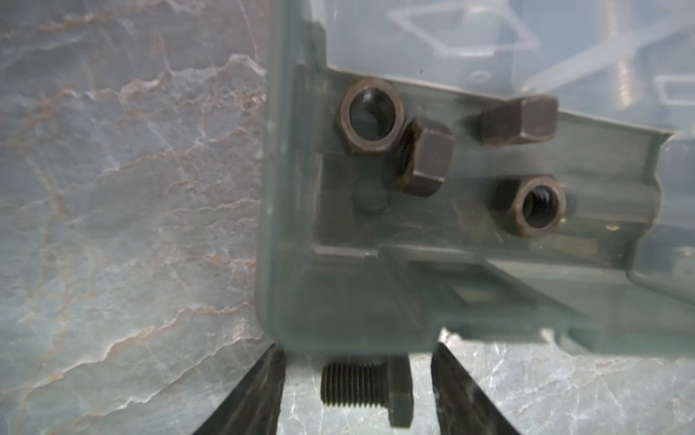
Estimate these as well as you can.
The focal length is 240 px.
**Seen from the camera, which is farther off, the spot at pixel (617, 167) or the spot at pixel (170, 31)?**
The spot at pixel (617, 167)

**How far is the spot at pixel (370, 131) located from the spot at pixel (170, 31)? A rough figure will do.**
69 mm

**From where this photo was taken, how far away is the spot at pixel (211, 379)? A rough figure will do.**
92 mm

